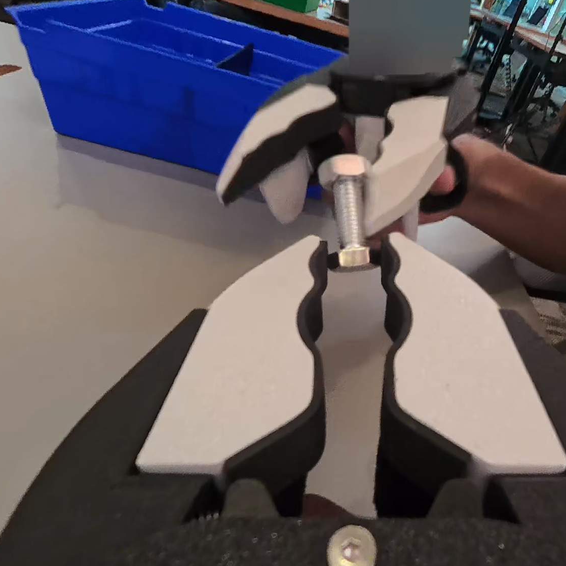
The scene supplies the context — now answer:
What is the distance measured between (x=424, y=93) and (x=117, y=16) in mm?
434

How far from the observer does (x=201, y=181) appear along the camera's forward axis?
407 mm

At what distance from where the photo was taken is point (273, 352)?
8.5 cm

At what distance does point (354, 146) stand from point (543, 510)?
21.8 centimetres

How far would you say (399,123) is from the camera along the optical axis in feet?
0.557

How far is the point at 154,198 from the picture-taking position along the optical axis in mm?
372

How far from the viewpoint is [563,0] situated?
4.300 meters

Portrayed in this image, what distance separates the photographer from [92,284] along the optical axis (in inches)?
11.31

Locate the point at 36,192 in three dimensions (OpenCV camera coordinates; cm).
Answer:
(-18.5, -7.1, 35.7)

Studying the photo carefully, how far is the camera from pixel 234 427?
7.1 cm

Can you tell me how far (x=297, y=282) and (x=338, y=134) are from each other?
15.1 cm

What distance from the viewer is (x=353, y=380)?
0.816ft

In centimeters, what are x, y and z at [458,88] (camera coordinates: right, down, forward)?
(8.8, -9.7, 18.7)

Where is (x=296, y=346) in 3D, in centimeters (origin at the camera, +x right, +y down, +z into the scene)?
(0.4, 1.3, 8.5)

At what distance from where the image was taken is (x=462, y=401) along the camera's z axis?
0.225 feet
